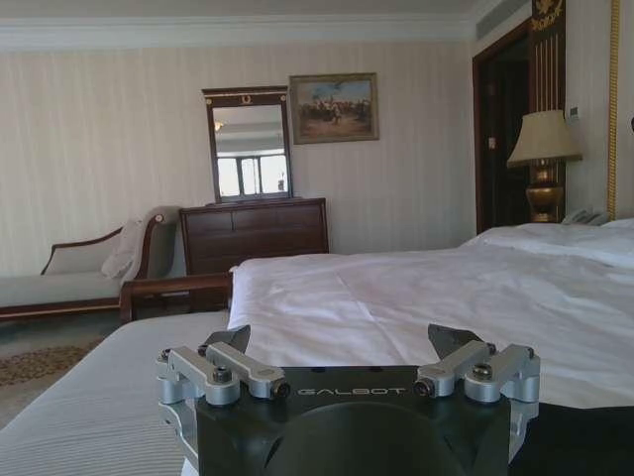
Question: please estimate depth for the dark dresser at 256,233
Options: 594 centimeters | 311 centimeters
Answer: 311 centimeters

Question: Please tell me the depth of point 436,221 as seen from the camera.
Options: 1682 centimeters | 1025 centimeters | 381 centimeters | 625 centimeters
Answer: 381 centimeters

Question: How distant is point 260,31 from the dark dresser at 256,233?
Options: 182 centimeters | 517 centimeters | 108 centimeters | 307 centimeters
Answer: 182 centimeters

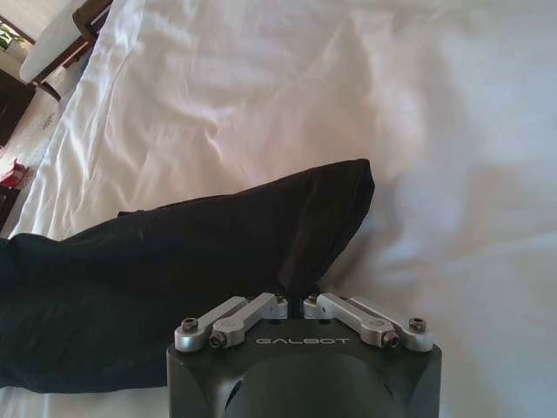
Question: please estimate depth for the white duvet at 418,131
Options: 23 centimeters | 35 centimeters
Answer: 23 centimeters

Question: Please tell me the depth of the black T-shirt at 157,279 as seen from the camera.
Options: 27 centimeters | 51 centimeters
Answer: 27 centimeters

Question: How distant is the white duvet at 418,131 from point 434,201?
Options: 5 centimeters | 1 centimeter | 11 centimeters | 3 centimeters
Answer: 5 centimeters

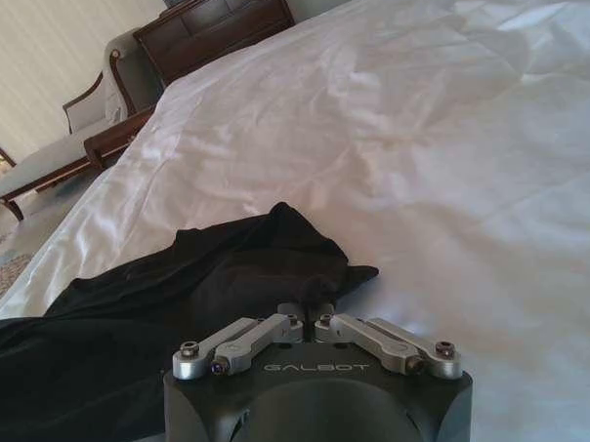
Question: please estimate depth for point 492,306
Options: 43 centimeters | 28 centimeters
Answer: 28 centimeters

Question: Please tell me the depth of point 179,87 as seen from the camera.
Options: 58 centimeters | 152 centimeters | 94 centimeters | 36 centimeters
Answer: 152 centimeters

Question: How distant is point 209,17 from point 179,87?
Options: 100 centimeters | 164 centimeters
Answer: 164 centimeters

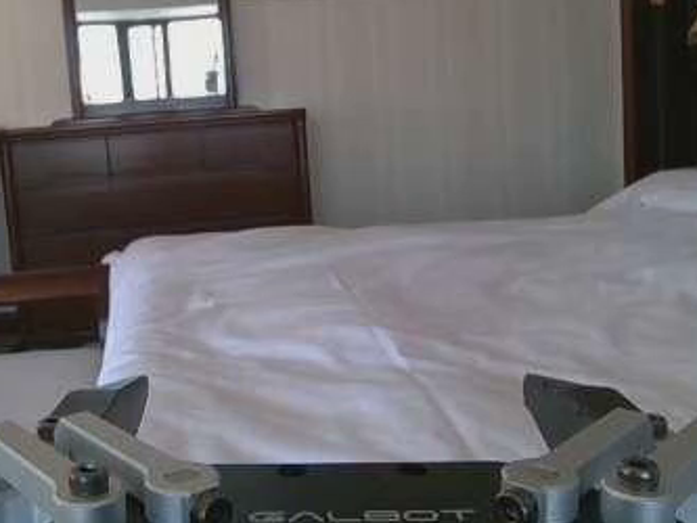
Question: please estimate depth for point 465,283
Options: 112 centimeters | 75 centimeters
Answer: 112 centimeters

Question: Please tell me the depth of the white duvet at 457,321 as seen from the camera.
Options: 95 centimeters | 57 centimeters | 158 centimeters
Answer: 95 centimeters

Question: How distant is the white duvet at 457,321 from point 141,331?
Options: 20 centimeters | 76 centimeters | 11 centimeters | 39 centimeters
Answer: 39 centimeters

